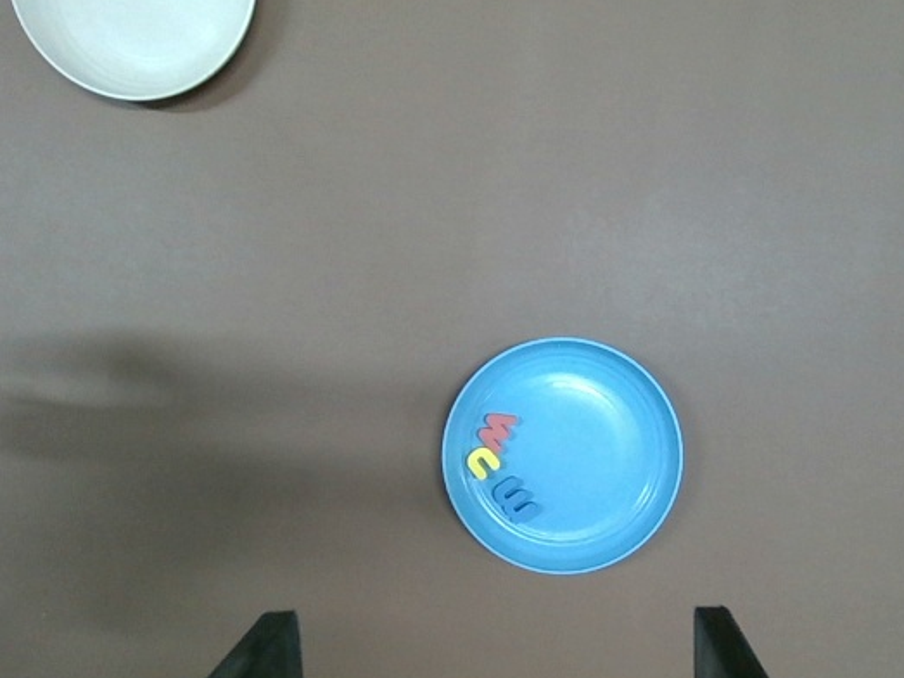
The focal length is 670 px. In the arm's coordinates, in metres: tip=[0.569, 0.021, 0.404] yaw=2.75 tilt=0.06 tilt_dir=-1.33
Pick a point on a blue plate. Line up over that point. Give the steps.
Blue plate: at (564, 433)
Going straight down, the gripper lands at: (543, 413)
Error right in the picture ~ 0.018 m
Error up in the picture ~ -0.017 m
Picture right, in the arm's axes = (cos(yaw), sin(yaw)) = (cos(2.75), sin(2.75)) = (-0.924, 0.382)
Picture up, in the arm's axes = (-sin(yaw), cos(yaw)) = (-0.382, -0.924)
Move = error right * picture right + error up * picture up = 0.018 * (-0.924, 0.382) + (-0.017) * (-0.382, -0.924) = (-0.010, 0.023) m
Target = tip + move = (0.569, 0.021) + (-0.010, 0.023) = (0.559, 0.044) m
Length of the move = sqrt((-0.010)**2 + 0.023**2) = 0.025 m
Lined up before the move (within 0.02 m)? 0.025 >= 0.02, so no
